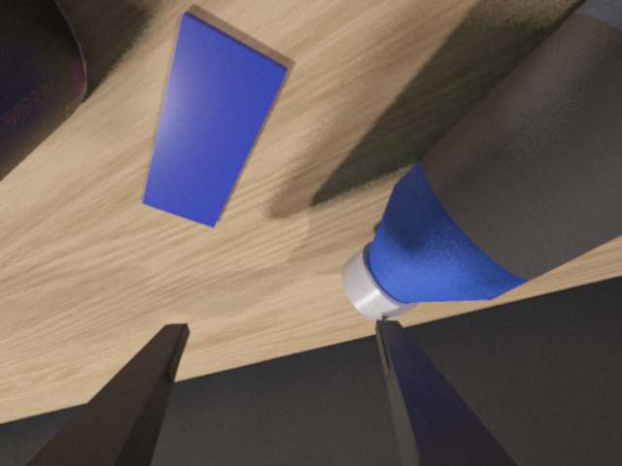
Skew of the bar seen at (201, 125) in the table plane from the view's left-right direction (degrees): 61
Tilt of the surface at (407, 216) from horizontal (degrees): 72
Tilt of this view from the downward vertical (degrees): 47
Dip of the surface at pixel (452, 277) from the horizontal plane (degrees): 22
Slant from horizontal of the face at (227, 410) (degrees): 90
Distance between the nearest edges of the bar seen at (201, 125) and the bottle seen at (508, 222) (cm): 4.6
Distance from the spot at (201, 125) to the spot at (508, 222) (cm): 9.2
